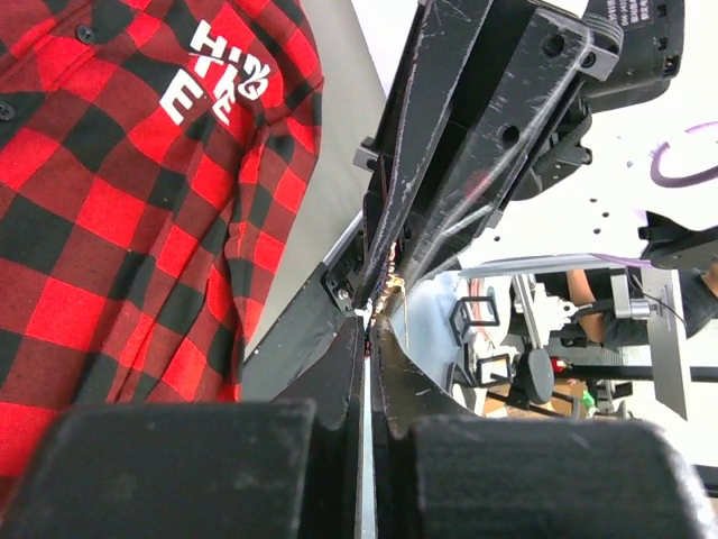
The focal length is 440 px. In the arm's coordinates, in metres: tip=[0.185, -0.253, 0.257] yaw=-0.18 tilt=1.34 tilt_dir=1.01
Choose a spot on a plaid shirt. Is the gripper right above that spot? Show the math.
Plaid shirt: pixel (160, 118)
Spot straight below the gripper: (49, 352)
Offset right in the image ≈ 0.036 m
Offset up in the image ≈ 0.181 m
Image right, in the arm's axes = (cos(yaw), sin(yaw)) = (cos(-0.18), sin(-0.18)) = (0.984, -0.179)
Image up, in the arm's axes = (-sin(yaw), cos(yaw)) = (0.179, 0.984)
Move = offset right × image right + offset up × image up = 0.036 × (0.984, -0.179) + 0.181 × (0.179, 0.984) = (0.068, 0.172) m
Goal = tip + move = (0.185, -0.253) + (0.068, 0.172) = (0.253, -0.081) m
Distance to move = √(0.068² + 0.172²) = 0.185 m
Lined up (within 0.02 m)? 0.185 ≥ 0.02, so no
